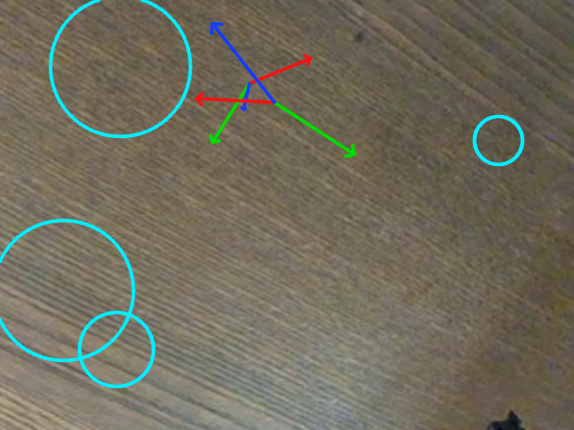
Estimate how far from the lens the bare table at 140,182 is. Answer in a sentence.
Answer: The camera is separated from the bare table at 140,182 by 21.4 cm.
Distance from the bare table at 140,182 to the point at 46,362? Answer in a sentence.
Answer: Measured in 3D, the distance from the point at 46,362 to the bare table at 140,182 is 7.3 cm.
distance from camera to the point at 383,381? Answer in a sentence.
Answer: Along the camera's viewing axis, the point at 383,381 is 24.5 cm out.
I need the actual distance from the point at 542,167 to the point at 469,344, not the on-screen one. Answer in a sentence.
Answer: The actual distance between the point at 542,167 and the point at 469,344 is close to 7.2 cm.
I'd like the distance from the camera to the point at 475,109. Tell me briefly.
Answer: The point at 475,109 sits 24.3 cm from the camera.
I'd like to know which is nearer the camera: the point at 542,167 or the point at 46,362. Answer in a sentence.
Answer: Depth-wise, of the point at 542,167 and the point at 46,362, the nearer is the point at 46,362.
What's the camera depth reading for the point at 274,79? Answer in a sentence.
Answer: The z-distance from the camera to the point at 274,79 is 22.3 cm.
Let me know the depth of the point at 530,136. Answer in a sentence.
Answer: From the viewpoint of this photo, the point at 530,136 is 24.9 cm away.
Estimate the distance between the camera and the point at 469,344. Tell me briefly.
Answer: The point at 469,344 is at a depth of 25.2 cm.
